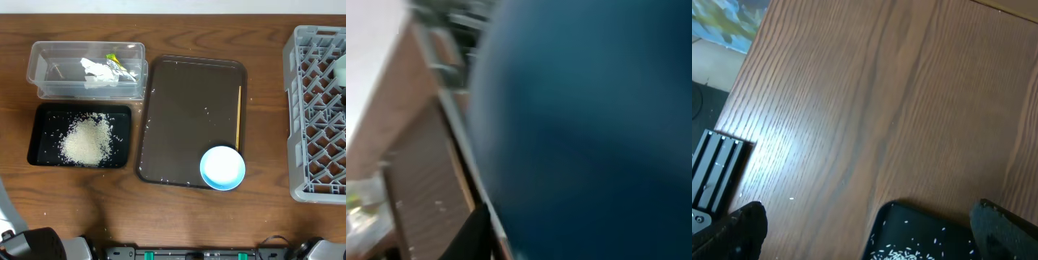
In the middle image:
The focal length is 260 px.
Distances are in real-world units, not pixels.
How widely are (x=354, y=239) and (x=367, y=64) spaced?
42.4cm

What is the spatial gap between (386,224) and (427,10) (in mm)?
504

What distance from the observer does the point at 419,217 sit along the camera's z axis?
524 millimetres

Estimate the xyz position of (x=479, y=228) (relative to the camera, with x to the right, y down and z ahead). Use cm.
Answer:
(-1.2, 2.9, 7.6)

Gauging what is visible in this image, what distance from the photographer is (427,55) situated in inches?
11.23

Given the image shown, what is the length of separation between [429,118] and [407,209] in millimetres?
224

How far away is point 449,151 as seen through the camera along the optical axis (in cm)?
43.6

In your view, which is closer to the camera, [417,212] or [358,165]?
[417,212]

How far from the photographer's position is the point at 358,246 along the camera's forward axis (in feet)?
2.183

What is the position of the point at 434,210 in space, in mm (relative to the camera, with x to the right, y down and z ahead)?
(-159, 150, 482)

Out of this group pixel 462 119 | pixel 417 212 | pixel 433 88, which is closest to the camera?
pixel 462 119

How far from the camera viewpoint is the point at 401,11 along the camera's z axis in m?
0.489

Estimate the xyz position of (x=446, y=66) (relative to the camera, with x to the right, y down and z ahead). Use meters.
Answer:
(-0.082, -0.072, 0.289)

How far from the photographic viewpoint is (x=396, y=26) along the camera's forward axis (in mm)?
513

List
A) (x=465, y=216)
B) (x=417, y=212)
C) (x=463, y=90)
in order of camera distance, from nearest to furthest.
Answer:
(x=463, y=90) < (x=465, y=216) < (x=417, y=212)

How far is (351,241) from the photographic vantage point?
2.028 feet

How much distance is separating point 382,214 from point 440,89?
457mm

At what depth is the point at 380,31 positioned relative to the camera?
1.659 ft

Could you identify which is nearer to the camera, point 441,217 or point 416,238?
point 441,217

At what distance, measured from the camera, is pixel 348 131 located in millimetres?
740

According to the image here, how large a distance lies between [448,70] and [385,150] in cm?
42.0

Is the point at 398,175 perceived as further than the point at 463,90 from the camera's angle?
Yes

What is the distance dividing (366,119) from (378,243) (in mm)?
332
